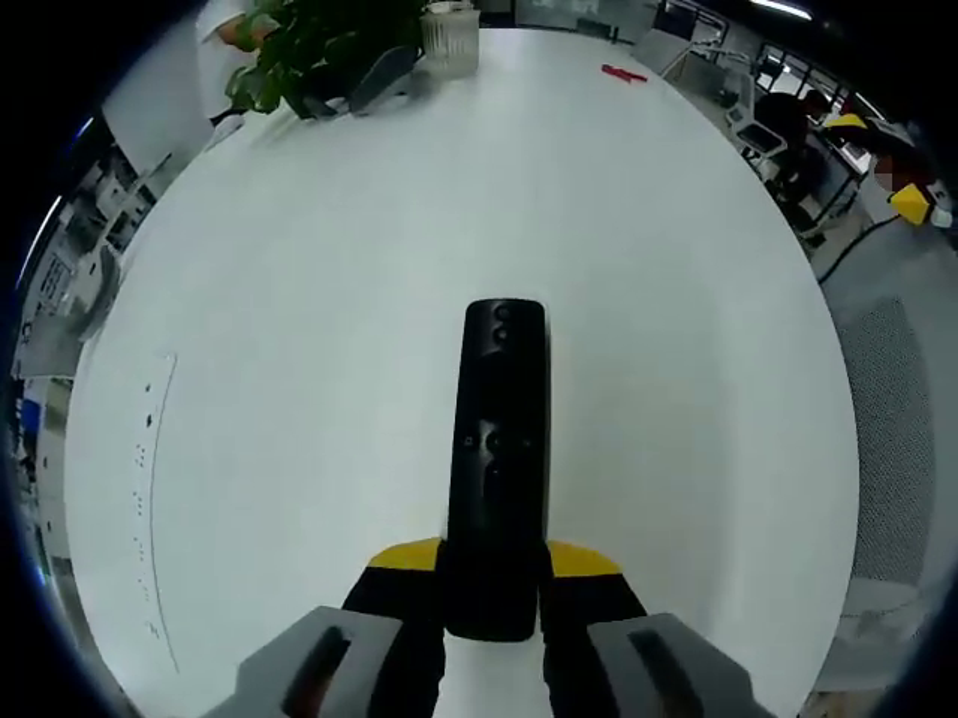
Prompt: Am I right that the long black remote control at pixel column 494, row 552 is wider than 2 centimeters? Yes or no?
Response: yes

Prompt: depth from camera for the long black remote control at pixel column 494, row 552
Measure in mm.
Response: About 102 millimeters.

